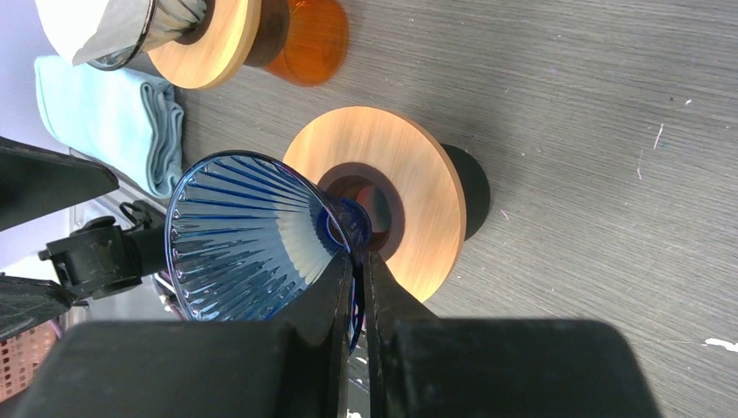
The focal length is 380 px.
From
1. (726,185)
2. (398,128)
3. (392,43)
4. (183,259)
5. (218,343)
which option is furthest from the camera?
(392,43)

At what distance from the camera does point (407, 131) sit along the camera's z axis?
0.618ft

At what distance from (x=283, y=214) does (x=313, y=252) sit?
0.029 meters

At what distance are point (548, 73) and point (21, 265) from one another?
1.827ft

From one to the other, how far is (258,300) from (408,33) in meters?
0.260

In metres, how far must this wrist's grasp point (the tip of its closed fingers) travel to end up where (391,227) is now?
0.057

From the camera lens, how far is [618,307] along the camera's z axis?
28.0 centimetres

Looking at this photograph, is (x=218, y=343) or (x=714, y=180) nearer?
(x=218, y=343)

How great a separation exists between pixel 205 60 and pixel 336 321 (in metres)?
0.241

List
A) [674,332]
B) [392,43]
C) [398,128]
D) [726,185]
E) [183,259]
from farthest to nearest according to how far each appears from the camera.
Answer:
[392,43] > [674,332] > [726,185] > [398,128] > [183,259]

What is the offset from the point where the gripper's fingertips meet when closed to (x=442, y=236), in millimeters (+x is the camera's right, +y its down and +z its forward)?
(42, -7, 39)

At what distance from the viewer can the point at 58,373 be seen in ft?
0.103

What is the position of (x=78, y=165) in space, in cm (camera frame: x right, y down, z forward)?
(-13.5, -2.3, 17.6)

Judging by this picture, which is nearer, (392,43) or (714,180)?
(714,180)

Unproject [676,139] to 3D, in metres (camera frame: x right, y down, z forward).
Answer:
(0.206, -0.049, 0.246)

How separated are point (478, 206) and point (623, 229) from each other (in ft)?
0.338

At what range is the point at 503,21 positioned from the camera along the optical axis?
0.285 metres

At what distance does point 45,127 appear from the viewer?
24.24 inches

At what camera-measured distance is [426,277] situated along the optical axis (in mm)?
197

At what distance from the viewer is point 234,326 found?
0.034m

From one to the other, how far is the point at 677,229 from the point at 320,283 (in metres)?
0.270

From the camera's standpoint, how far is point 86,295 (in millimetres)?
417

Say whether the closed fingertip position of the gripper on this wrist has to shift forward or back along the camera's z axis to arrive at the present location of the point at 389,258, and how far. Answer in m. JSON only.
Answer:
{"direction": "forward", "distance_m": 0.056}

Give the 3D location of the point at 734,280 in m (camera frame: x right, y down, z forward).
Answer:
(0.242, 0.044, 0.244)

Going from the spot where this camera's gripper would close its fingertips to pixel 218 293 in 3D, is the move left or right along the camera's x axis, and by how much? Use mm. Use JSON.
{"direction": "left", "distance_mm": 65}

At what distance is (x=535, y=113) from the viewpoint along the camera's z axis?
0.285 meters
